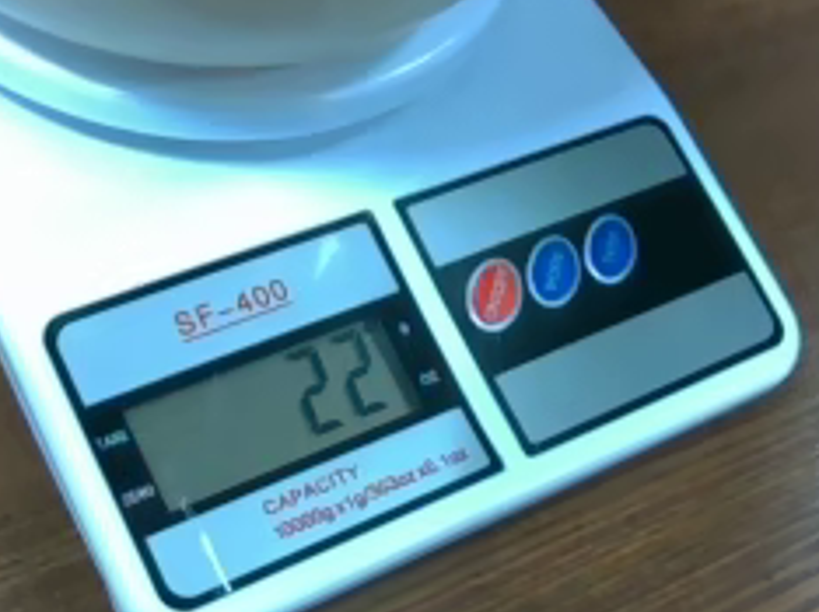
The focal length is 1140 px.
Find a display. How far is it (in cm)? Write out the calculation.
Pixel: (299, 400)
Endpoints: (147, 464), (398, 356)
Size in pixels = sqrt((398 - 147)^2 + (464 - 356)^2) = 273 px
Physical size: about 5.1 cm
Depth = focal length * physical size / size in pixels = 1140 * 5.1 / 273 = 21.3 cm
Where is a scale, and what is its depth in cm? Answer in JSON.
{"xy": [369, 288], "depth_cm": 21.3}
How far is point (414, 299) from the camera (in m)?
0.215
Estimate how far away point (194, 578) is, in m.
0.190
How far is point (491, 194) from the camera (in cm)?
22.5
